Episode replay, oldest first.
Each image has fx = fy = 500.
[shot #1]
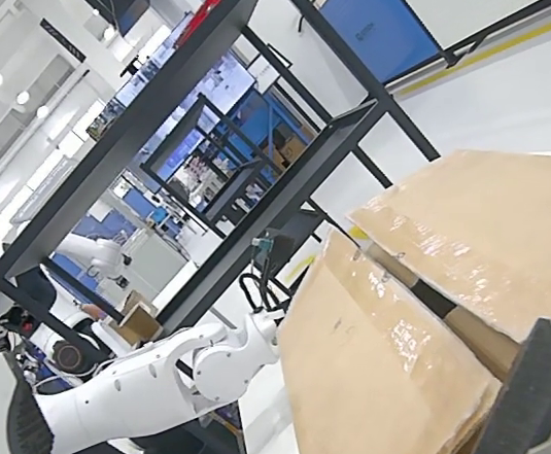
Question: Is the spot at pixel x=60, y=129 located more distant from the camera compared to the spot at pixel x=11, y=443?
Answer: yes

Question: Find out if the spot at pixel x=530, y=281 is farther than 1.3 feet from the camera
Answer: no

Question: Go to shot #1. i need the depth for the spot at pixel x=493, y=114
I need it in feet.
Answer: 8.9 feet

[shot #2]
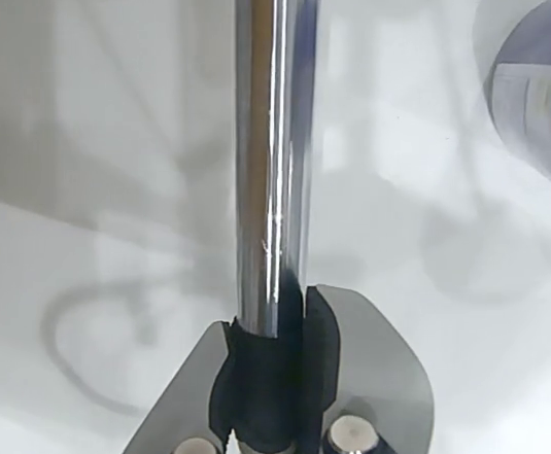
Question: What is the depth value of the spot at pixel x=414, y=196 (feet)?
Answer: 0.5 feet

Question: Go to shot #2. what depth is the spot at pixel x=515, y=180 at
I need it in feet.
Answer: 0.5 feet

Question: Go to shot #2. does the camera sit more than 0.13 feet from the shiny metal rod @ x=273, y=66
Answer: yes

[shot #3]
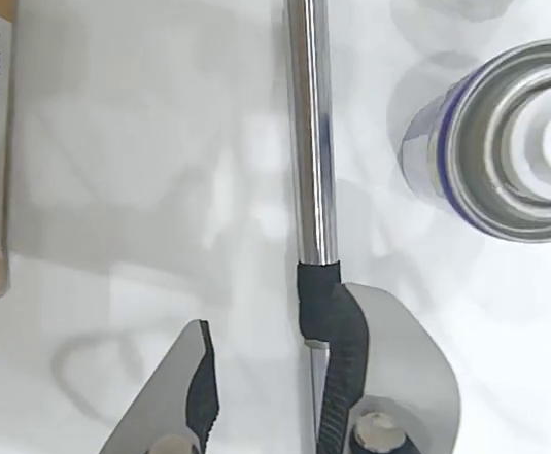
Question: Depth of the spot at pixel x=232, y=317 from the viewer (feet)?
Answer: 0.8 feet

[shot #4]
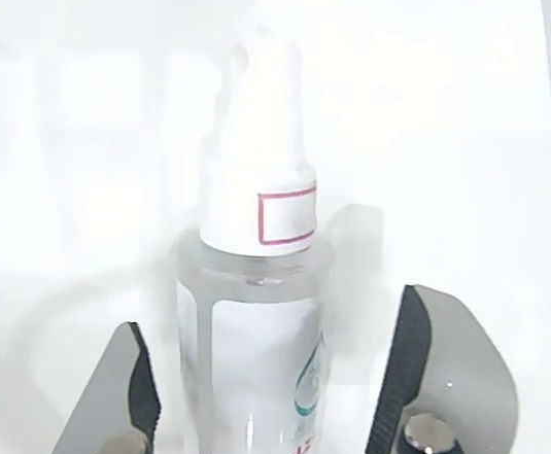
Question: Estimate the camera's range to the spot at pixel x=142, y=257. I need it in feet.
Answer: 0.5 feet

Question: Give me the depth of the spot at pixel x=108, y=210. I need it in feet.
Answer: 0.4 feet

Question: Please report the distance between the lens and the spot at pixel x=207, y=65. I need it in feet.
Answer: 0.4 feet

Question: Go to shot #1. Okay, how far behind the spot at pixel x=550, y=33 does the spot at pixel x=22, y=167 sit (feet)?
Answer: 8.1 feet

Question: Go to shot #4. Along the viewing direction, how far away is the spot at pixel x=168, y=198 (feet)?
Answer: 0.4 feet

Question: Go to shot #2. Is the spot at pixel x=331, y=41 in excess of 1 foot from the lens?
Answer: no

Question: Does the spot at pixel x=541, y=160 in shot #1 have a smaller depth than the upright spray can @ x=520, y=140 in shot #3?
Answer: no

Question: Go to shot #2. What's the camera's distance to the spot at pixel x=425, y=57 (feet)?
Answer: 0.5 feet

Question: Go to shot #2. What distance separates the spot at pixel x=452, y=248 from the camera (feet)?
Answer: 0.5 feet

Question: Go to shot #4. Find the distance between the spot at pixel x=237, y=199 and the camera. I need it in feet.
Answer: 0.3 feet

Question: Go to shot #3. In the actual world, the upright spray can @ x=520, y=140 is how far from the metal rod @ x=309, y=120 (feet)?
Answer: 0.4 feet

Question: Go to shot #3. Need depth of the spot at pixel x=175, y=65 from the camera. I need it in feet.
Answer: 0.7 feet

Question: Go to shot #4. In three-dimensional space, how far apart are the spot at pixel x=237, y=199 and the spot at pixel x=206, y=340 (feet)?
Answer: 0.1 feet

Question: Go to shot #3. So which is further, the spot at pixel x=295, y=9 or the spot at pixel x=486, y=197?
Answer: the spot at pixel x=295, y=9

